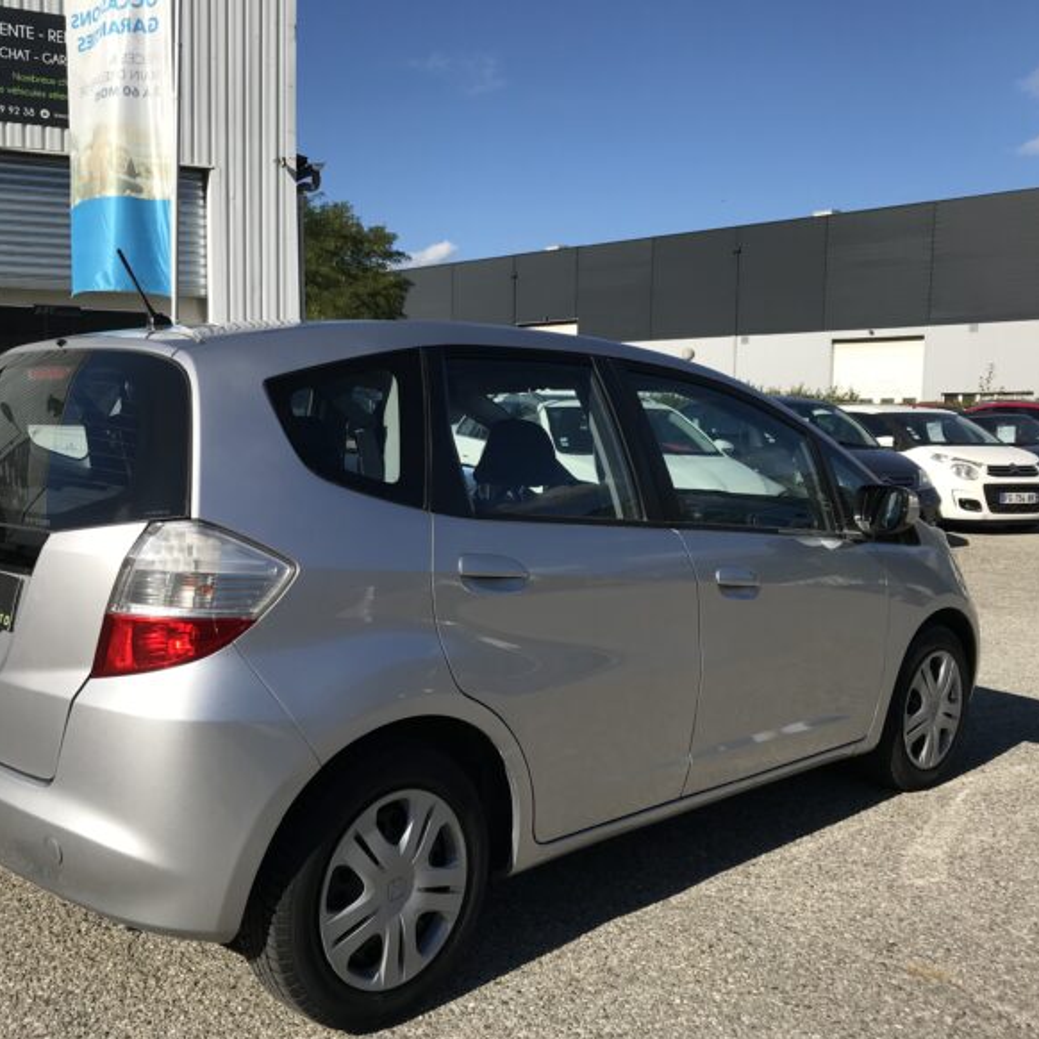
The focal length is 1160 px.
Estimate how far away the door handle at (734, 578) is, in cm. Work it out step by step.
Edge pixels: (714, 579), (759, 580)
Actual size: about 11.7 cm
Size in the image = sqrt((759 - 714)^2 + (580 - 579)^2) = 45 px
Distance from the camera = focal length * actual size / size in the image = 1160 * 11.7 / 45 = 301.6 cm
